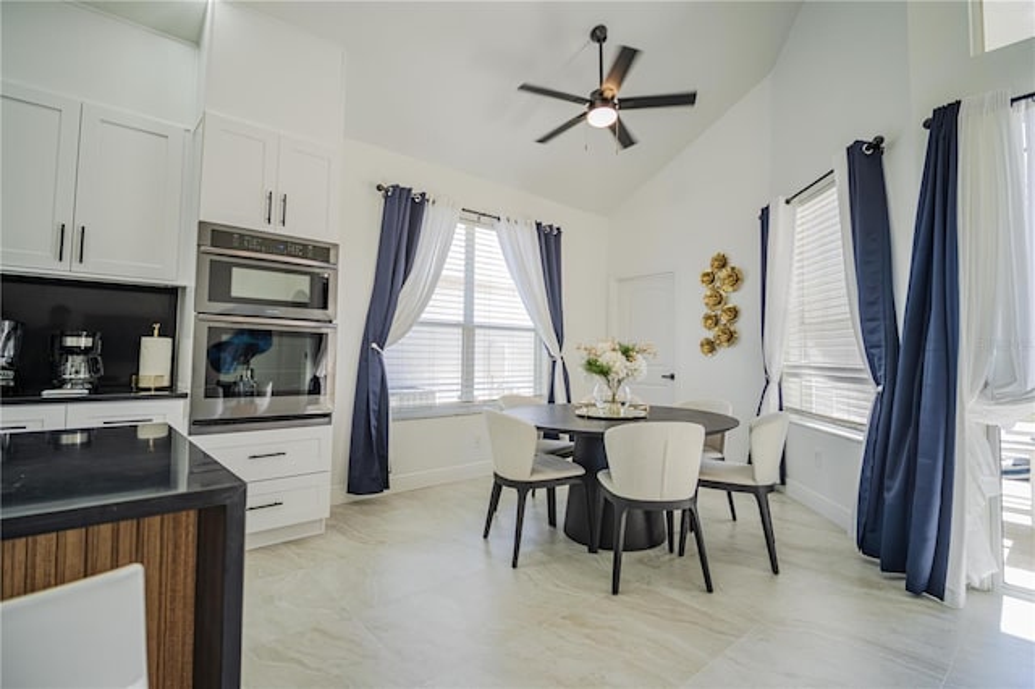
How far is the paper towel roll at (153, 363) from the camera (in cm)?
273.0
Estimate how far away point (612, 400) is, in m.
3.174
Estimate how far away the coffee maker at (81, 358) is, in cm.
257.6
